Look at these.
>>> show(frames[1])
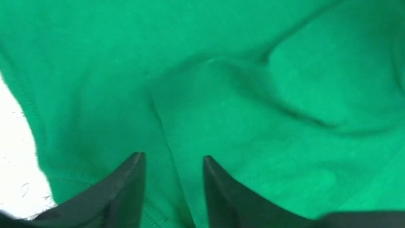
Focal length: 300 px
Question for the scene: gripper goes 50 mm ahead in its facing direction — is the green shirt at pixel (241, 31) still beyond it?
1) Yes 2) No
1
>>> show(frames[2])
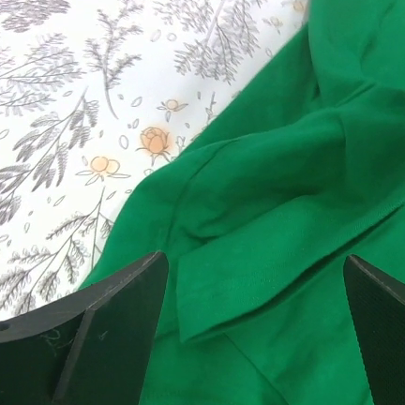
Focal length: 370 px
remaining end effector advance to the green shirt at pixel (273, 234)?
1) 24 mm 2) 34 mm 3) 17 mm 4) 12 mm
2
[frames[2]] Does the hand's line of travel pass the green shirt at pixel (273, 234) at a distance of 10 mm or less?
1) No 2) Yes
1
